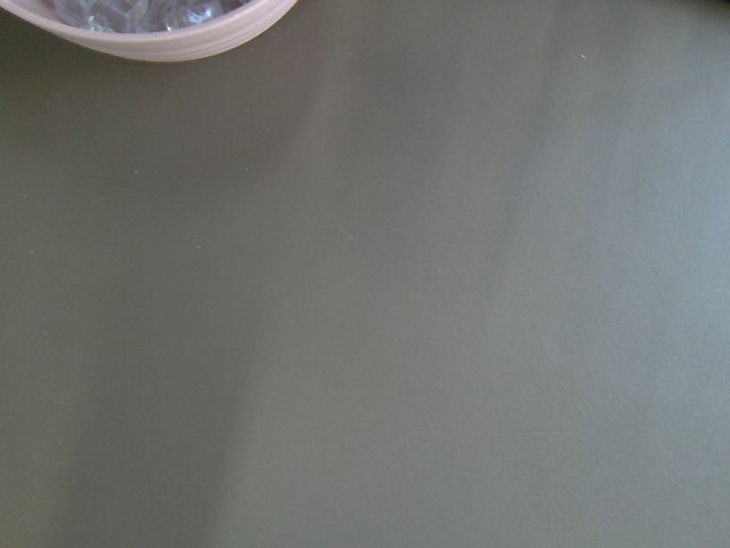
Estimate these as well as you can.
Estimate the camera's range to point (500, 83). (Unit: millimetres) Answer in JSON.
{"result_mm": 326}
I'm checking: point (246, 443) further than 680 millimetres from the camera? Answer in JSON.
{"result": false}
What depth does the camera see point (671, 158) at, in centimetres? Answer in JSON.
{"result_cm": 33}
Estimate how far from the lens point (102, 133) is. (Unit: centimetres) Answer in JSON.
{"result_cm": 31}
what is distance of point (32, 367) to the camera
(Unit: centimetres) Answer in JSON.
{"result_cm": 31}
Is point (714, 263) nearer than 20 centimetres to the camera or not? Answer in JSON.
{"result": false}
